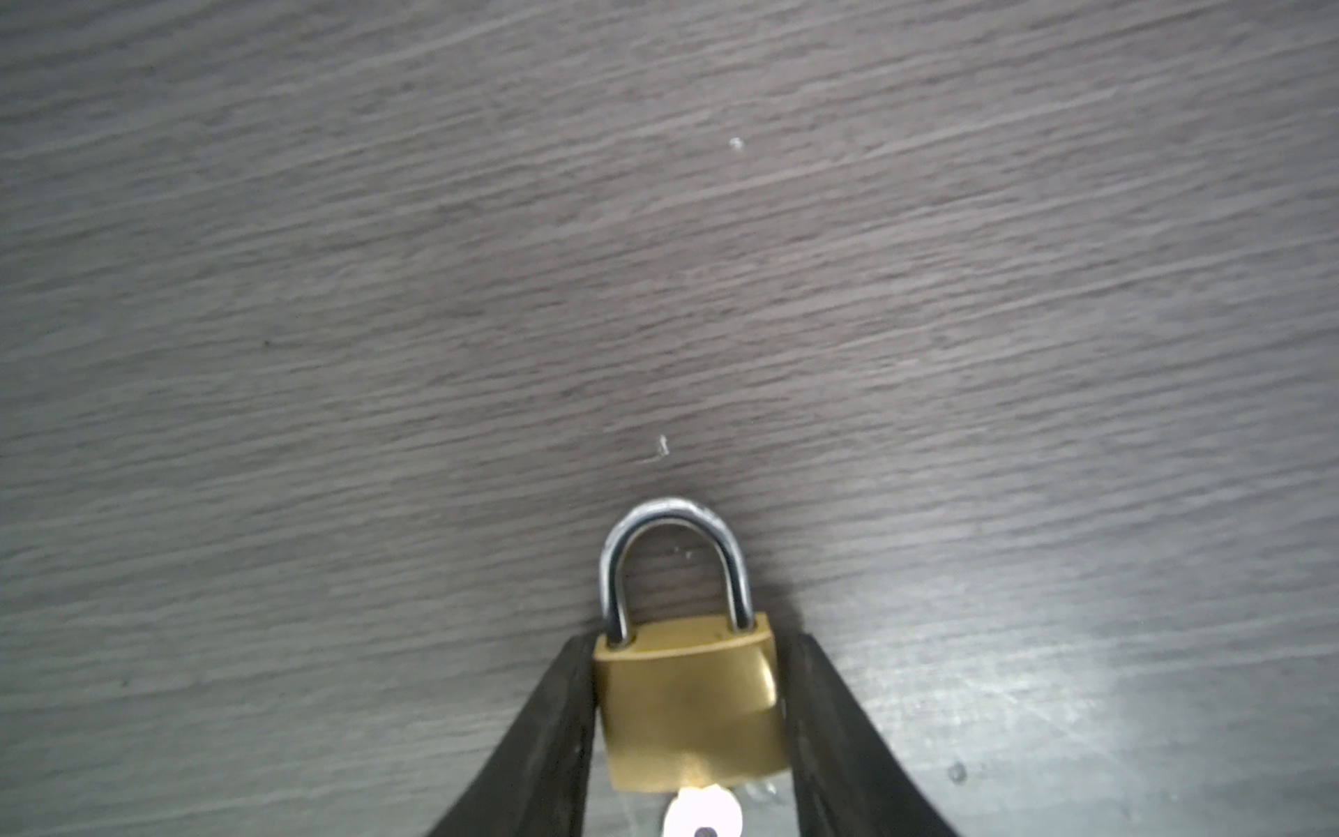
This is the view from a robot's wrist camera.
(1) How wide do my fingers need to spread to hold the brass padlock at (685, 675) in centimeters?
Solution: 3.4 centimeters.
